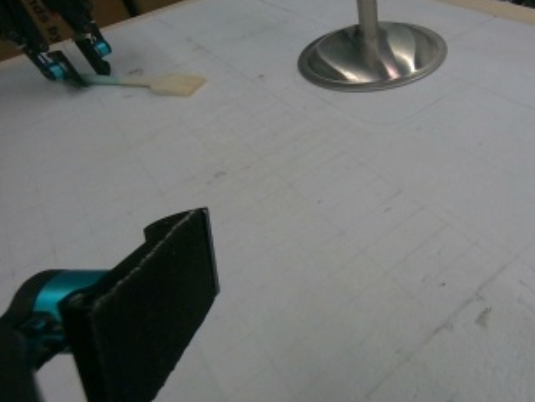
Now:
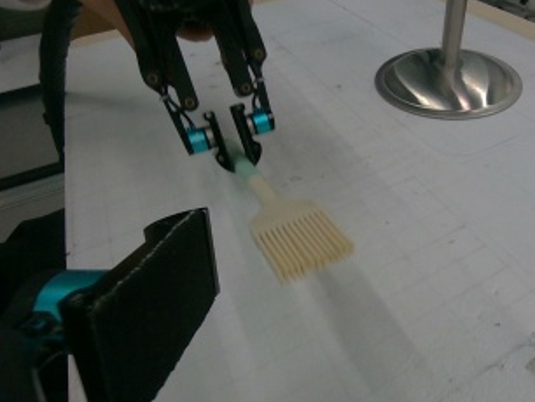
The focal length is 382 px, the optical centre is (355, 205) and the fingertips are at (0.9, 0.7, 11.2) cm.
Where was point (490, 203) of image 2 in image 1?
[425, 165]
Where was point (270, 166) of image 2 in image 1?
[192, 166]
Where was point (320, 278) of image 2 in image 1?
[253, 271]
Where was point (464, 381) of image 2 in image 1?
[412, 350]
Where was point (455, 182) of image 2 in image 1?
[388, 150]
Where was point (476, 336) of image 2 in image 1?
[421, 300]
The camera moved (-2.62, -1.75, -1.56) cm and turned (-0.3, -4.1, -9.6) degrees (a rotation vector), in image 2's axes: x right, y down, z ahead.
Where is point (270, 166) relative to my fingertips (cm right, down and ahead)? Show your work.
In image 1: (192, 166)
Lens distortion: small
Corrected for the turn = (192, 166) rotated by (0.3, 4.1, 9.6) degrees = (232, 141)
Shift in x = 232 - 270 = -38 px
Pixels from centre = 232 - 355 = -123 px
Depth = (focal length * move right - pixels from centre * move ahead) / shift = (382 * (-2.62) - (-123) * (-1.56)) / (-38) = (-1000.84 - 191.88) / (-38) = -1192.72 / (-38) = 31.4 cm
Right of the camera = (x - centre x) * depth / focal length = (270 - 355) * 31.4 / 382 = -7.0 cm
Down from the camera = (y - centre y) * depth / focal length = (166 - 205) * 31.4 / 382 = -3.2 cm
From the fingertips = (right, down, depth) - fingertips = (-7.0, -3.2, 31.4) - (0.9, 0.7, 11.2) = (-7.9, -3.9, 20.2) cm
Is that point where the fingertips would close? no
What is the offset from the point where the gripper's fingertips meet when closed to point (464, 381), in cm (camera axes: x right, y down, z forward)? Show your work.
In image 1: (412, 350)
Lens distortion: small
Corrected for the turn = (412, 350) rotated by (0.3, 4.1, 9.6) degrees = (415, 359)
Shift in x = 415 - 464 = -49 px
Pixels from centre = 415 - 355 = 60 px
Depth = (focal length * move right - pixels from centre * move ahead) / shift = (382 * (-2.62) - 60 * (-1.56)) / (-49) = (-1000.84 - (-93.6)) / (-49) = -907.24 / (-49) = 18.5 cm
Right of the camera = (x - centre x) * depth / focal length = (464 - 355) * 18.5 / 382 = 5.3 cm
Down from the camera = (y - centre y) * depth / focal length = (381 - 205) * 18.5 / 382 = 8.5 cm
From the fingertips = (right, down, depth) - fingertips = (5.3, 8.5, 18.5) - (0.9, 0.7, 11.2) = (4.4, 7.8, 7.3) cm
Is that point where the fingertips would close? no
